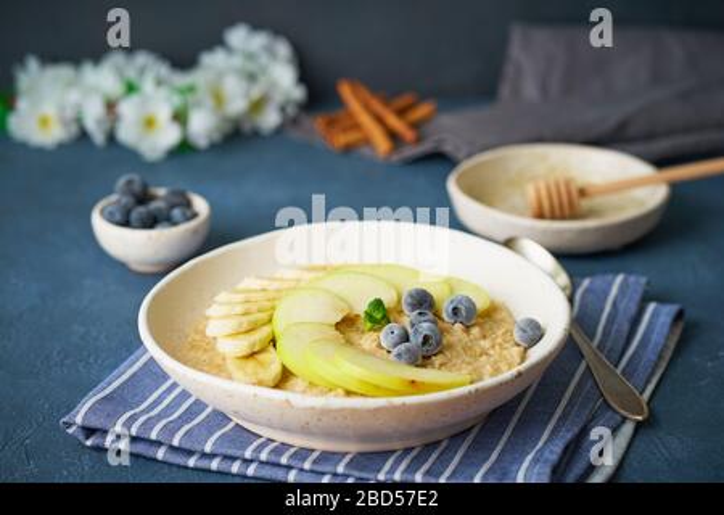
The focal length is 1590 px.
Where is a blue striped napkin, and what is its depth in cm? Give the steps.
Position in the image: (467, 454)
Edge pixels: (66, 430), (660, 372)
Size in the image = sqrt((660 - 66)**2 + (430 - 372)**2) = 597 px
Physical size ~ 26.6 cm
Depth = focal length * physical size / size in the image = 1590 * 26.6 / 597 = 70.8 cm
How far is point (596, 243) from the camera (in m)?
0.895
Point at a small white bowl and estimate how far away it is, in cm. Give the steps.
Position in the image: (351, 412)
Edge pixels: (145, 341), (567, 332)
Size in the image = sqrt((567 - 145)**2 + (341 - 332)**2) = 422 px
Physical size ~ 18.3 cm
Depth = focal length * physical size / size in the image = 1590 * 18.3 / 422 = 69.0 cm
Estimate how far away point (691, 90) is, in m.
1.108
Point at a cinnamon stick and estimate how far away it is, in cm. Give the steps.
Position in the image: (361, 137)
Edge pixels: (329, 144), (436, 107)
Size in the image = sqrt((436 - 329)**2 + (144 - 107)**2) = 113 px
Physical size ~ 8.0 cm
Depth = focal length * physical size / size in the image = 1590 * 8.0 / 113 = 112.6 cm
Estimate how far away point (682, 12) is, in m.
1.222
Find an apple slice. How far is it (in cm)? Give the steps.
Position in the image: (394, 372)
Edge pixels: (333, 359), (468, 383)
Size in the image = sqrt((468 - 333)**2 + (383 - 359)**2) = 137 px
Physical size ~ 5.8 cm
Depth = focal length * physical size / size in the image = 1590 * 5.8 / 137 = 67.3 cm
